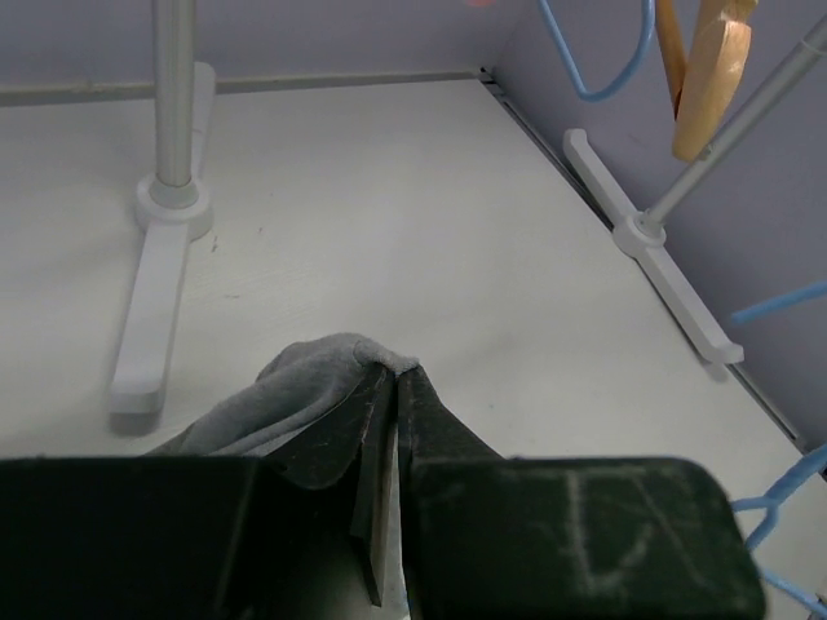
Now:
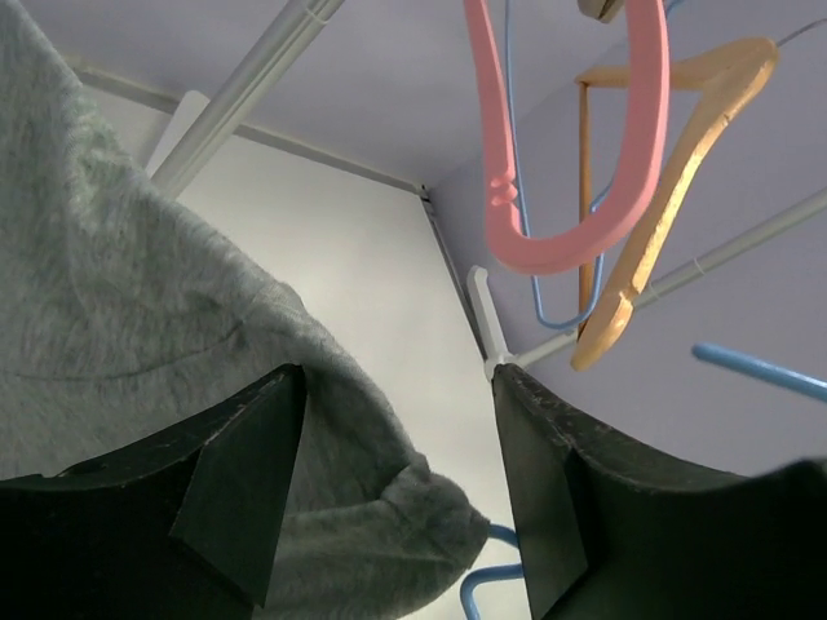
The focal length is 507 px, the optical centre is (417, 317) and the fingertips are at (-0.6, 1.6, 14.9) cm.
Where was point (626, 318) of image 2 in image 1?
[742, 55]
